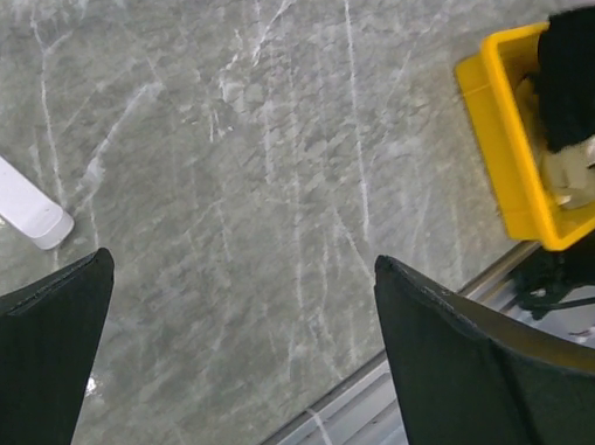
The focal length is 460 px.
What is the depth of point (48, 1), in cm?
34.9
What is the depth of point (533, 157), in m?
0.540
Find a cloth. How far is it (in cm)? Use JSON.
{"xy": [585, 81], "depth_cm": 47.3}
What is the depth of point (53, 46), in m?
0.347
